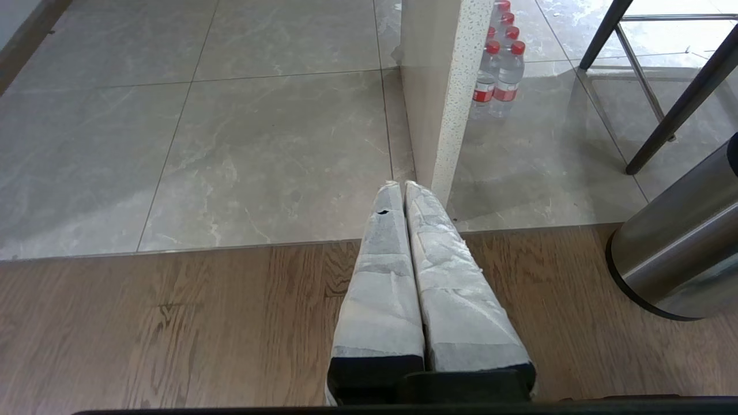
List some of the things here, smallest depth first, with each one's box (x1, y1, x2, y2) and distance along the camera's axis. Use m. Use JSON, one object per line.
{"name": "white speckled panel", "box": [401, 0, 491, 203], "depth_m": 0.565}
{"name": "stainless steel trash can", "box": [606, 133, 738, 320], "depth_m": 0.657}
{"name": "plastic water bottle", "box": [499, 26, 519, 50], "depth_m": 0.946}
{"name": "plastic water bottle", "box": [471, 40, 501, 119], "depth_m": 0.952}
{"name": "plastic water bottle", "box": [490, 40, 525, 118], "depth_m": 0.964}
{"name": "dark metal stool", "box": [579, 0, 738, 175], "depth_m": 1.103}

